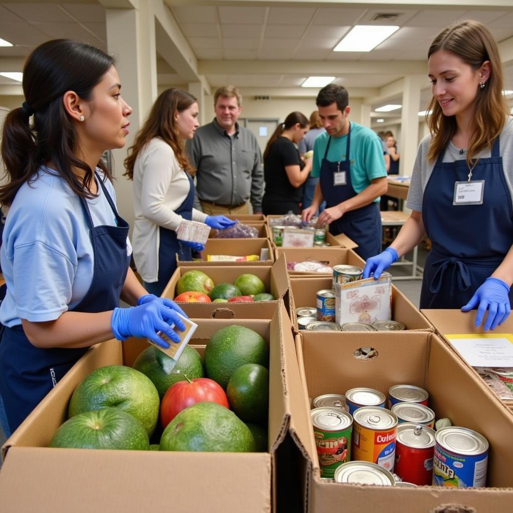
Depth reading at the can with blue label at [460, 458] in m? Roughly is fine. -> 1.1 m, roughly.
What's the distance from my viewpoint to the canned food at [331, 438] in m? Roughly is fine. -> 1.2 m or so.
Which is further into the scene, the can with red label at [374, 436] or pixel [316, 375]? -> Pixel [316, 375] is deeper.
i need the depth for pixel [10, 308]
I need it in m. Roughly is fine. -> It's 1.4 m away.
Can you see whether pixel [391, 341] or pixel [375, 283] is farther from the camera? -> Pixel [375, 283].
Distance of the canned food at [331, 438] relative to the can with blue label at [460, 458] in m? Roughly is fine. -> About 0.2 m, straight-line.
